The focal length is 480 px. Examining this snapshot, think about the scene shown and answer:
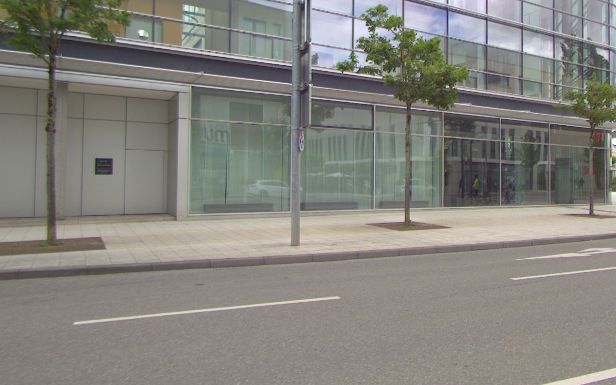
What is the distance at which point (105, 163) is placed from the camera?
16379mm

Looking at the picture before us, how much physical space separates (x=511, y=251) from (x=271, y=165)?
31.6ft

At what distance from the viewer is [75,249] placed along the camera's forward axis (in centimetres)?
954

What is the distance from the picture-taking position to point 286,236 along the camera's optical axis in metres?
11.2

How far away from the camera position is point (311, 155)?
18142mm

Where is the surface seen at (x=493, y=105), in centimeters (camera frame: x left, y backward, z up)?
(-797, -1971, 357)

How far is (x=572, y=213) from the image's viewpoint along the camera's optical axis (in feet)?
58.3

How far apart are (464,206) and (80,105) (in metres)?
15.1

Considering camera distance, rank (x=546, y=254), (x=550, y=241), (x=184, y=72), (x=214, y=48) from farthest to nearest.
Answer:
(x=214, y=48) → (x=184, y=72) → (x=550, y=241) → (x=546, y=254)

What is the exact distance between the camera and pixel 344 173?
18.8 metres

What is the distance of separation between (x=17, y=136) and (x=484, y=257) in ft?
46.4

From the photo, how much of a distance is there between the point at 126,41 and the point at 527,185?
19348 mm

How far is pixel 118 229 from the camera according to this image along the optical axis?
12379 millimetres

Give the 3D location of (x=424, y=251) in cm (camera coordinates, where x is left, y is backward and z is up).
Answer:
(-250, -1011, -121)

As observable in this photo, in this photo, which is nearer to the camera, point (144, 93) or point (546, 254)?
point (546, 254)

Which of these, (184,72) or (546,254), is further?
(184,72)

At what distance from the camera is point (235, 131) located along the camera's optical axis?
16822 millimetres

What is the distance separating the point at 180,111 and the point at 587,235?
12.7 meters

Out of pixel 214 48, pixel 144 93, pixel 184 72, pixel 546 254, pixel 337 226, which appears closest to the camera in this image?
pixel 546 254

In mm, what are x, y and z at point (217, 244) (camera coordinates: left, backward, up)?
(1865, -10157, -1031)

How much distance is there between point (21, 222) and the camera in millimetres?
13538

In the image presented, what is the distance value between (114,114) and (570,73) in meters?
62.9

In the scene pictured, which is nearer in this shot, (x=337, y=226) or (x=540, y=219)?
(x=337, y=226)
